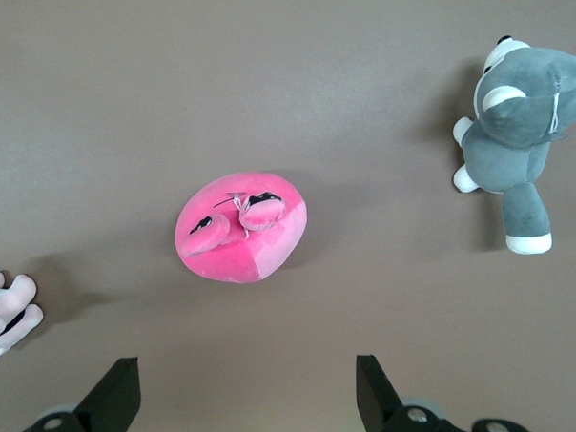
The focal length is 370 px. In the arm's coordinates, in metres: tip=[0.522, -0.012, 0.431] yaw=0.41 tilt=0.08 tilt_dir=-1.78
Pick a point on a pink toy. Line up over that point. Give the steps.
Pink toy: at (239, 227)
Where the gripper would land: (273, 232)
Gap right in the image: about -0.039 m
Gap up in the image: about 0.010 m
Image right, in the arm's axes = (cos(yaw), sin(yaw)) = (cos(0.41), sin(0.41)) = (0.917, 0.399)
Image up, in the arm's axes = (-sin(yaw), cos(yaw)) = (-0.399, 0.917)
Move = gap right * image right + gap up * image up = -0.039 * (0.917, 0.399) + 0.010 * (-0.399, 0.917) = (-0.040, -0.006) m
New position = tip + move = (0.522, -0.012) + (-0.040, -0.006) = (0.482, -0.018) m
Distance to move = sqrt((-0.040)^2 + (-0.006)^2) = 0.040 m
Lined up to begin with (within 0.02 m)? 0.040 >= 0.02, so no
